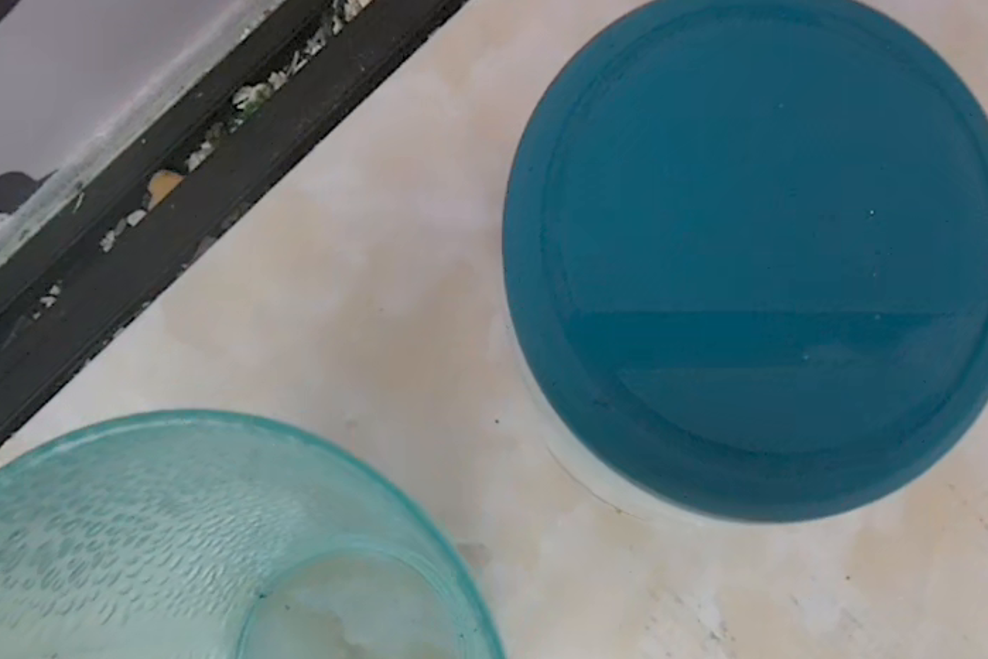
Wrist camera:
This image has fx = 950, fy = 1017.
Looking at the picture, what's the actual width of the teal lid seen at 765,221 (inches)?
The teal lid seen at 765,221: about 3.2 in.
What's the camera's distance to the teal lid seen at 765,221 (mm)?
About 150 mm.
